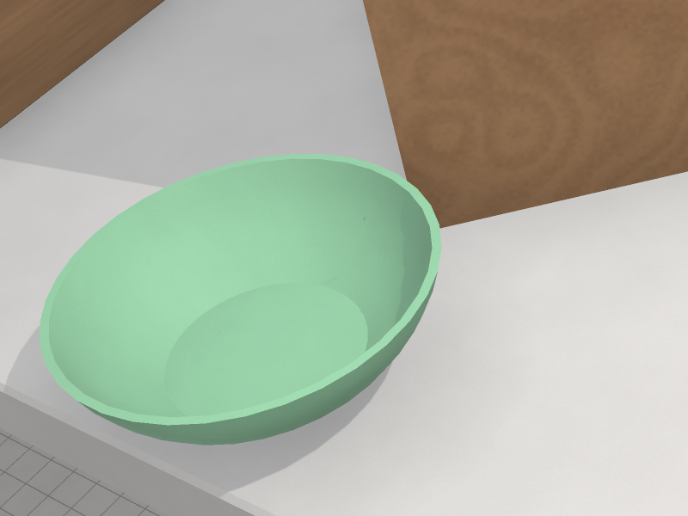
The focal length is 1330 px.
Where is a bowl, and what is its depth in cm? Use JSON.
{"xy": [243, 298], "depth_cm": 46.1}
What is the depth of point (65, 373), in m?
0.40
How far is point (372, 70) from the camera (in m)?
0.57
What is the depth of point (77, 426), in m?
0.44
